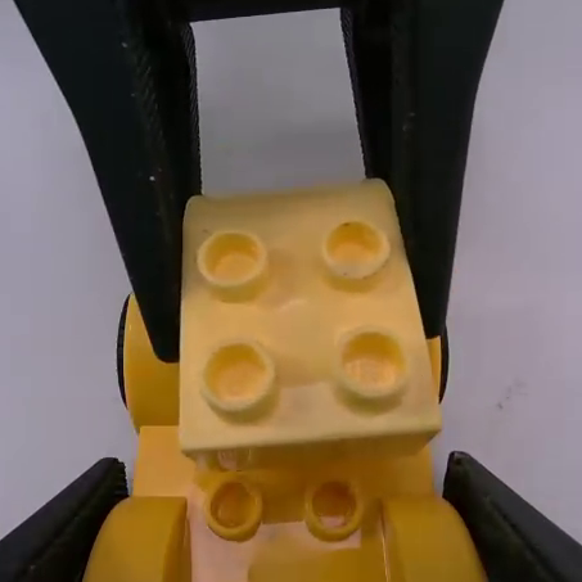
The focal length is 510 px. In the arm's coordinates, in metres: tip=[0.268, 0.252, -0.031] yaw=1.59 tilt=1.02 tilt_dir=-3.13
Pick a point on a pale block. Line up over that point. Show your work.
Pale block: at (307, 325)
Where the gripper would land: (282, 484)
Error right in the image ≈ 0.004 m
Error up in the image ≈ 0.012 m
Image right, in the arm's axes = (cos(yaw), sin(yaw)) = (cos(1.59), sin(1.59)) = (-0.019, 1.000)
Image up, in the arm's axes = (-sin(yaw), cos(yaw)) = (-1.000, -0.019)
Move = error right × image right + error up × image up = 0.004 × (-0.019, 1.000) + 0.012 × (-1.000, -0.019) = (-0.012, 0.004) m
Target = tip + move = (0.268, 0.252) + (-0.012, 0.004) = (0.256, 0.256) m
Length of the move = √((-0.012)² + 0.004²) = 0.013 m
Lined up to begin with (within 0.02 m)? 0.013 < 0.02, so yes
